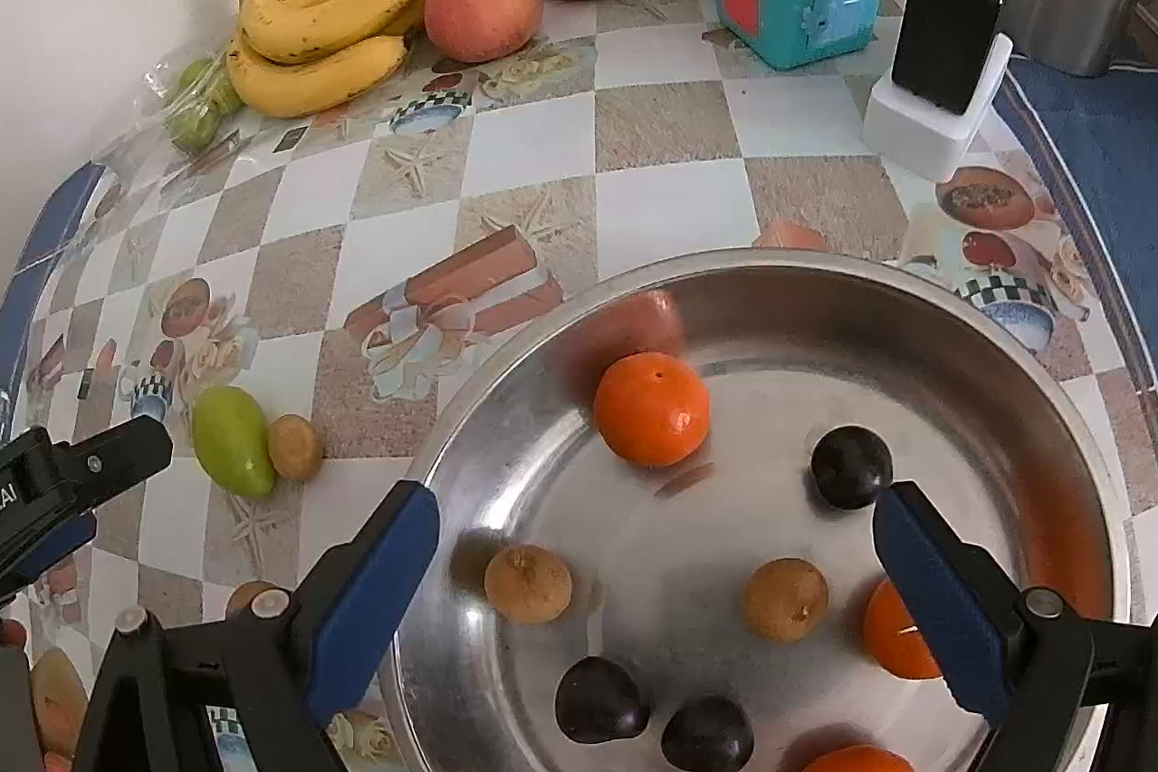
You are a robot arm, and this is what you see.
To blur out the green mango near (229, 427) for privacy, which half of the image can stay sharp, left or right?
right
If the photo were rotated 180 degrees, would the green mango be to the right or left of the orange near (652, 402)?
right
